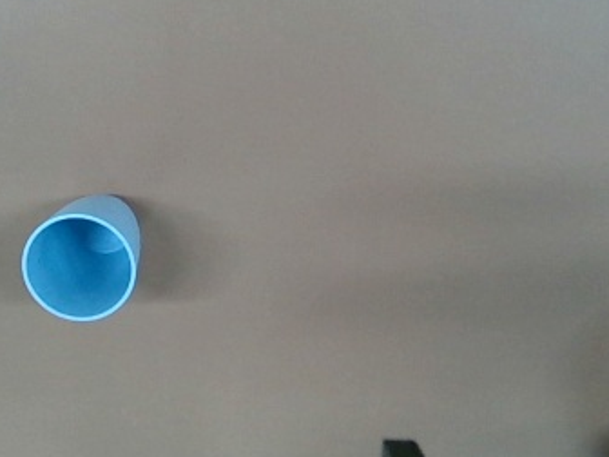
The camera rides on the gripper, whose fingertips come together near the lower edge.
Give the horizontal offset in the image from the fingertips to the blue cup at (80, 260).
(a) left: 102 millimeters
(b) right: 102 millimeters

(a)

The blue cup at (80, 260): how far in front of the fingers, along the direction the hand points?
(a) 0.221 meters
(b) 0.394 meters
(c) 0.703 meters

(b)

